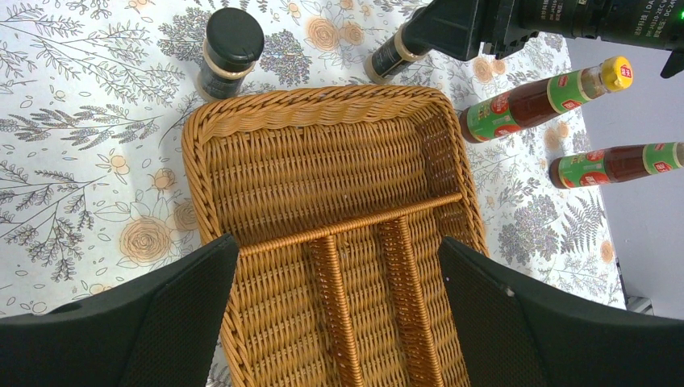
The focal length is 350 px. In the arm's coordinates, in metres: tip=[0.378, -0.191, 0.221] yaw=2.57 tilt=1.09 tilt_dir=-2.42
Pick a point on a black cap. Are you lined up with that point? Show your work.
Black cap: pixel (234, 28)
Spot straight below the gripper: (253, 244)
Gap right in the picture ≈ -0.032 m
Gap up in the picture ≈ 0.152 m
Picture right, in the arm's axes = (cos(yaw), sin(yaw)) = (cos(2.57), sin(2.57)) = (-0.841, 0.541)
Picture up, in the arm's axes = (-sin(yaw), cos(yaw)) = (-0.541, -0.841)
Move = gap right × picture right + gap up × picture up = -0.032 × (-0.841, 0.541) + 0.152 × (-0.541, -0.841) = (-0.055, -0.145) m
New position = tip + move = (0.378, -0.191) + (-0.055, -0.145) = (0.323, -0.336) m
Length of the move = √((-0.055)² + (-0.145)²) = 0.155 m
Lined up (within 0.02 m)? 0.155 ≥ 0.02, so no
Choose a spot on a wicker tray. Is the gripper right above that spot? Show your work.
Wicker tray: pixel (328, 171)
Spot straight below the gripper: (253, 244)
Gap right in the picture ≈ 0.090 m
Gap up in the picture ≈ 0.080 m
Picture right, in the arm's axes = (cos(yaw), sin(yaw)) = (cos(2.57), sin(2.57)) = (-0.841, 0.541)
Picture up, in the arm's axes = (-sin(yaw), cos(yaw)) = (-0.541, -0.841)
Move = gap right × picture right + gap up × picture up = 0.090 × (-0.841, 0.541) + 0.080 × (-0.541, -0.841) = (-0.119, -0.019) m
New position = tip + move = (0.378, -0.191) + (-0.119, -0.019) = (0.259, -0.210) m
Length of the move = √((-0.119)² + (-0.019)²) = 0.121 m
Lined up (within 0.02 m)? 0.121 ≥ 0.02, so no
